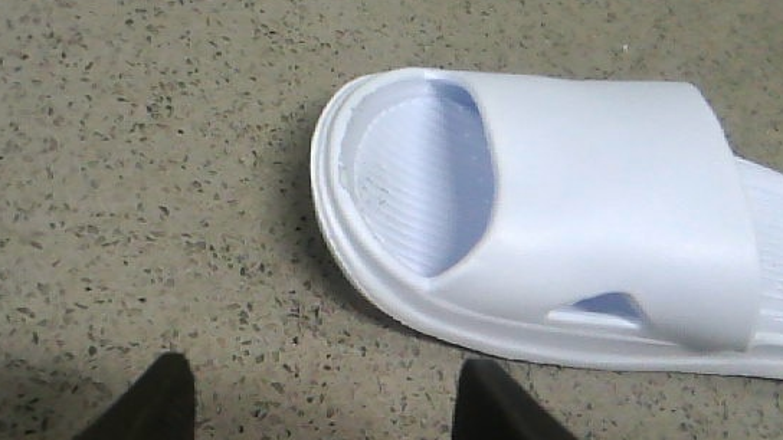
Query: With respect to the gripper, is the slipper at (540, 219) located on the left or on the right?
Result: right
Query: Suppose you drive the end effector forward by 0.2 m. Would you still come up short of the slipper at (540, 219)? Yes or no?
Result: no
